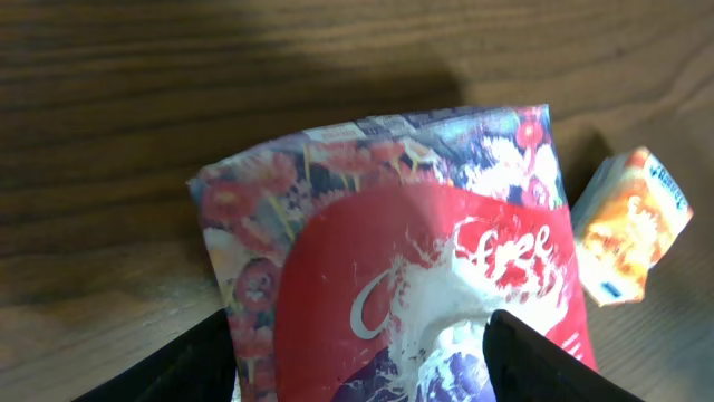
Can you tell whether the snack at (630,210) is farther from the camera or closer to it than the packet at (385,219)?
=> farther
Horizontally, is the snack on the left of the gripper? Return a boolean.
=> false
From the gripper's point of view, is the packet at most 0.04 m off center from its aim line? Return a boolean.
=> true
